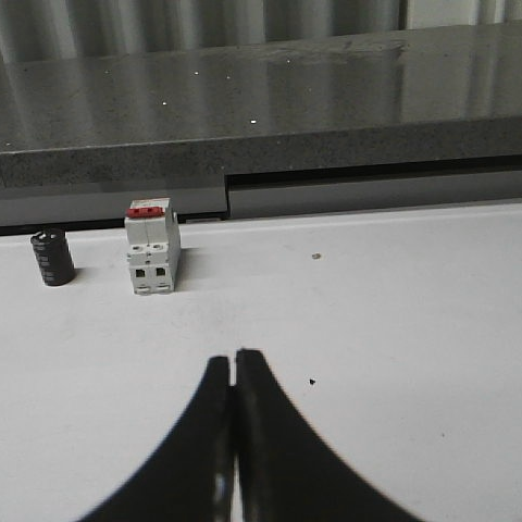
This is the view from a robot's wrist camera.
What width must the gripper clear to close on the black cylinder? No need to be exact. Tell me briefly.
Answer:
Probably around 1 inch.
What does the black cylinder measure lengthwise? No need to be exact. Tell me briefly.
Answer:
Around 2 inches, longest side.
